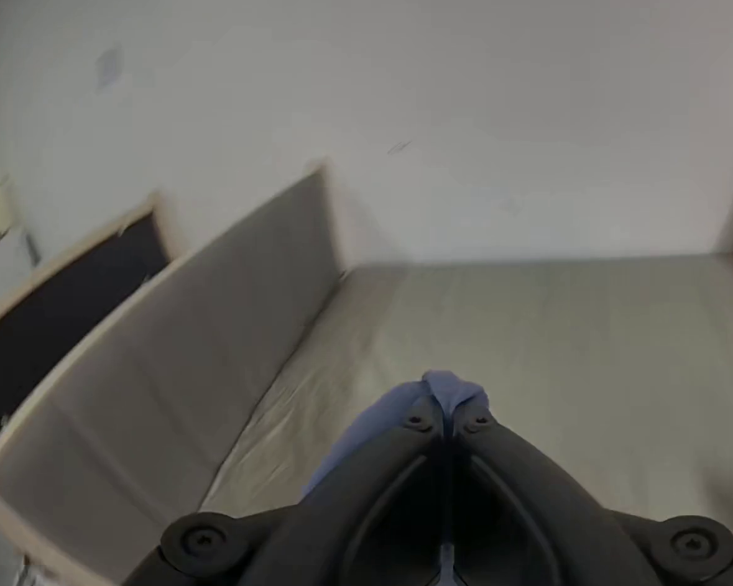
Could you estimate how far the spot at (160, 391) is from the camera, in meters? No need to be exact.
0.54 m

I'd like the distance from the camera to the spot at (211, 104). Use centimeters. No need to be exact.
114 cm

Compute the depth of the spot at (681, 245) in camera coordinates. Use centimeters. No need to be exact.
86 cm

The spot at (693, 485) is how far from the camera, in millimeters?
355 mm

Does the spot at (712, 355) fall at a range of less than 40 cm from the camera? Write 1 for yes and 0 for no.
0

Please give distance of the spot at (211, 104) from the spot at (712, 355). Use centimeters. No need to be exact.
174 cm

